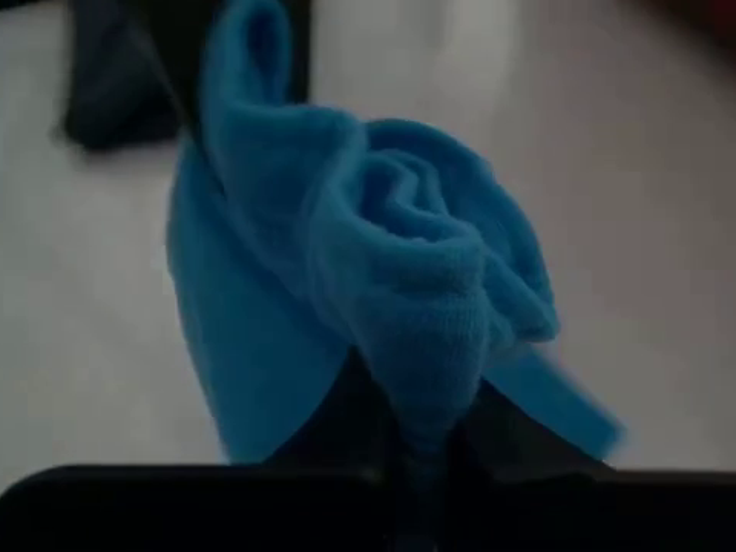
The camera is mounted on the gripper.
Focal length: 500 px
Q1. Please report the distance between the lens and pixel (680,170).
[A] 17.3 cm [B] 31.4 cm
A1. B

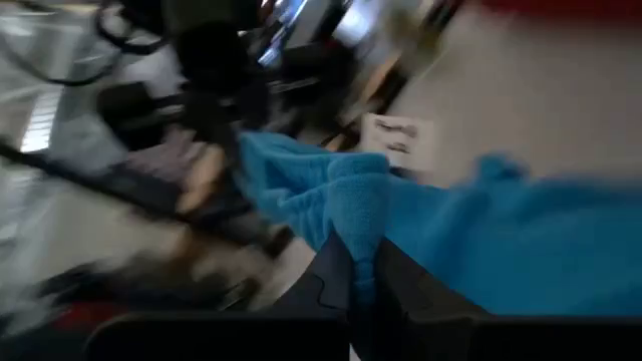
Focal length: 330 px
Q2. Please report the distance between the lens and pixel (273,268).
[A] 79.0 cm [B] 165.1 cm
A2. A

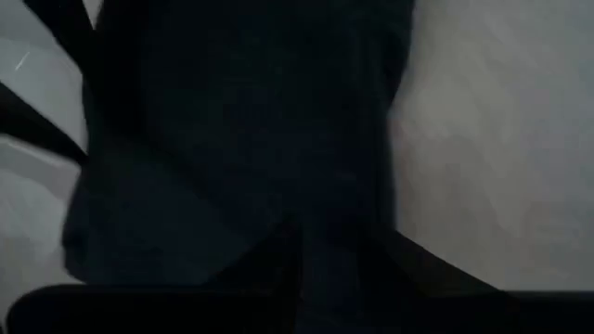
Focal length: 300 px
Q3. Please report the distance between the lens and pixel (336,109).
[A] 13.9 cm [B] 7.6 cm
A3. A

